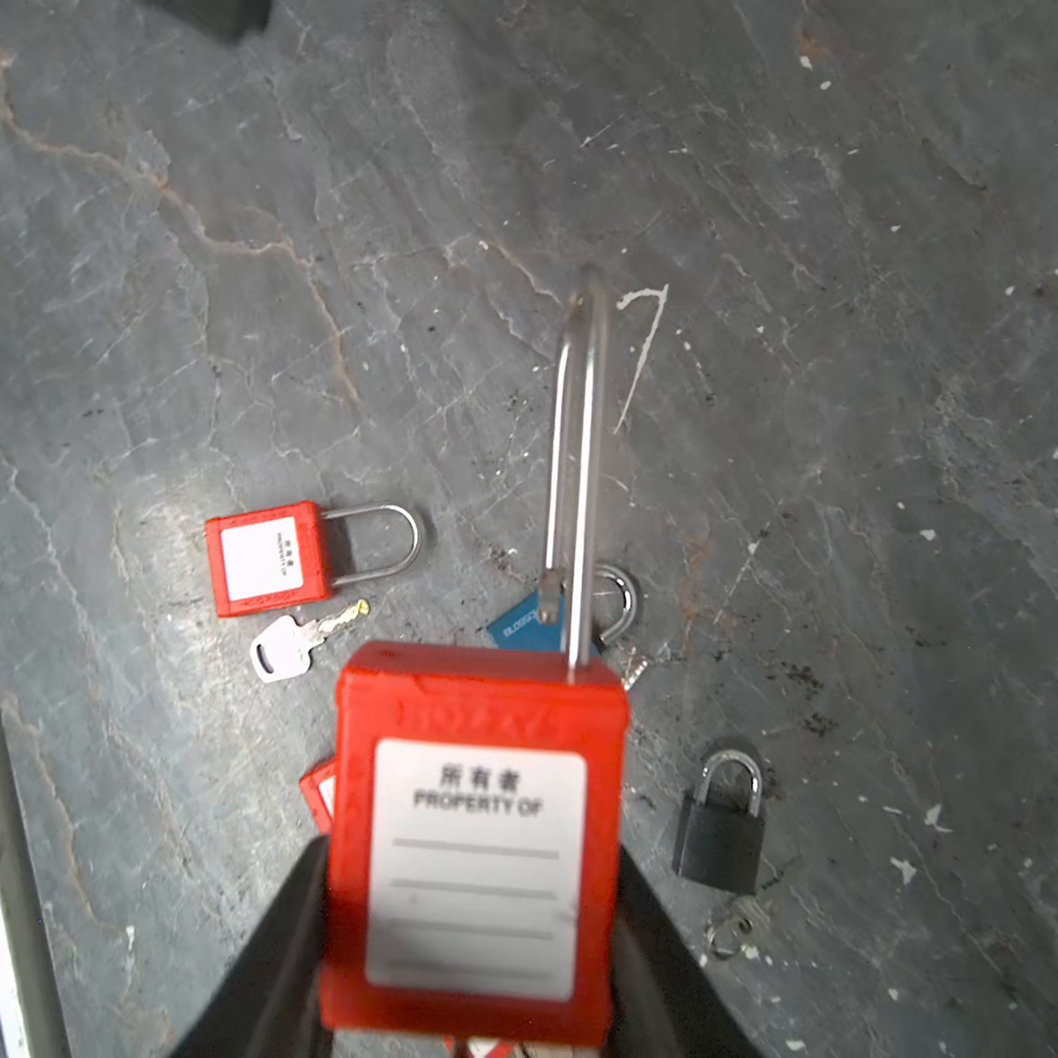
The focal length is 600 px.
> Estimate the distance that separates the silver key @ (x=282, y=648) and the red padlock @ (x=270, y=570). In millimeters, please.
Approximately 36 millimeters.
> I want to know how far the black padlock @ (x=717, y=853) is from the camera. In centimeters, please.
Approximately 24.0 centimeters.
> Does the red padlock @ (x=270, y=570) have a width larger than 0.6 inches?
Yes.
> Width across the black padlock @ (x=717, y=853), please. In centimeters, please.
Approximately 3.4 centimeters.
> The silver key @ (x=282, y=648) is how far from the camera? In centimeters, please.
Approximately 25.7 centimeters.
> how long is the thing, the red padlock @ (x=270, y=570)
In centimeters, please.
Approximately 8.7 centimeters.
